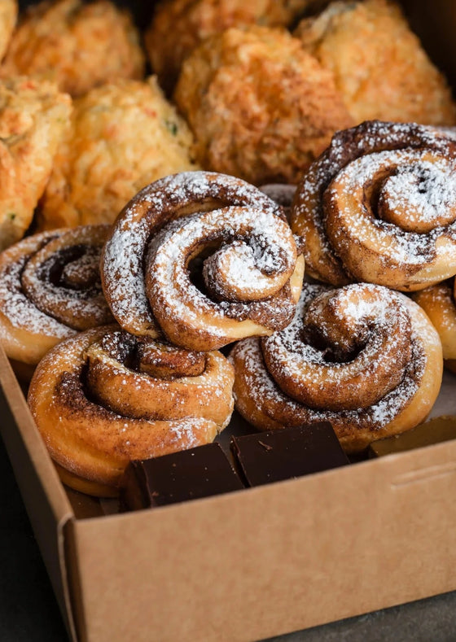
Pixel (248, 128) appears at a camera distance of 49.1 centimeters.
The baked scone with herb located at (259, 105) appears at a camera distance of 49.1 centimeters.
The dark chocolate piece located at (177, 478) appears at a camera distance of 34.3 centimeters.
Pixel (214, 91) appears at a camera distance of 49.2 centimeters.
